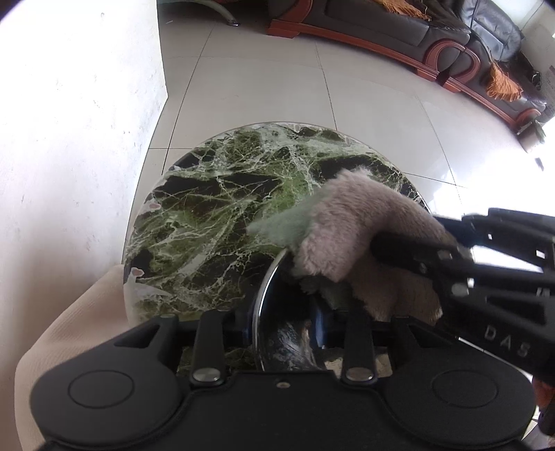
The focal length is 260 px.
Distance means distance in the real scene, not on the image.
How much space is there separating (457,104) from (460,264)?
184.6 cm

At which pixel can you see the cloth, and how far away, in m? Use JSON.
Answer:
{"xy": [350, 226], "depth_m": 0.129}

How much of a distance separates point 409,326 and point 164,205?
18.0 cm

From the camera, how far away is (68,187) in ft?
1.094

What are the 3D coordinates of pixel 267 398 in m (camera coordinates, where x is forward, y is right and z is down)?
(0.050, -0.004, 0.036)

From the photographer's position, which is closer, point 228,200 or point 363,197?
point 363,197

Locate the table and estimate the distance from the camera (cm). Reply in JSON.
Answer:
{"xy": [215, 215], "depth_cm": 18.7}

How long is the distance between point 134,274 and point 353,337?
6.05 inches

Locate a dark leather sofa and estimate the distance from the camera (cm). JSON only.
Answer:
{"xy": [398, 31], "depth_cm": 99.5}

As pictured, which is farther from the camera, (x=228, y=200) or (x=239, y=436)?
(x=228, y=200)

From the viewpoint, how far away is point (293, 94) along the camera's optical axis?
3.109 feet

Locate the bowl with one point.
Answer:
[273, 312]

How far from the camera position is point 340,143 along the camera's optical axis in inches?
9.43

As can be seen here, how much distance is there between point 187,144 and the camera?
772mm

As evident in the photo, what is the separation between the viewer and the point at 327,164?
227 millimetres

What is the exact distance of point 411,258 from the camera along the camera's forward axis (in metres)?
0.116

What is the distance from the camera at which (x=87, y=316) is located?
248mm

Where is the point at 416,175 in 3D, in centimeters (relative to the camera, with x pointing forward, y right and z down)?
(92.5, 53.4, -24.9)

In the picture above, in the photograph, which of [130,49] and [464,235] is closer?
[464,235]

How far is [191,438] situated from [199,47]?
142.4 cm

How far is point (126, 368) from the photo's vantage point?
0.052 m
